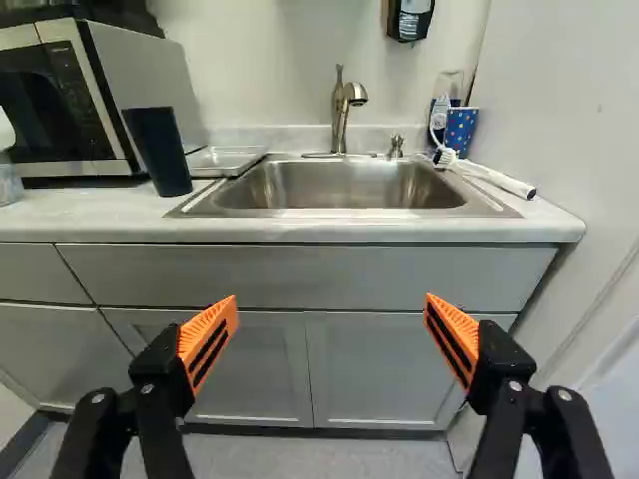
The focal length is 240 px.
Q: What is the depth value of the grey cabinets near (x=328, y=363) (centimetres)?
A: approx. 56.2 centimetres
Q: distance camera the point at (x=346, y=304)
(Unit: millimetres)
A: approx. 474 millimetres
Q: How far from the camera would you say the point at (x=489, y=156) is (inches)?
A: approx. 25.8 inches
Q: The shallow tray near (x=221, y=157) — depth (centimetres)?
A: approx. 84.4 centimetres
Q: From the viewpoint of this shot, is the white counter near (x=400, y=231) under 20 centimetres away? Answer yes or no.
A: no
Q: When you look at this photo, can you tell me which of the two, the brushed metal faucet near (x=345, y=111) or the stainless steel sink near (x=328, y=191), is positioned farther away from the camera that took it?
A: the stainless steel sink
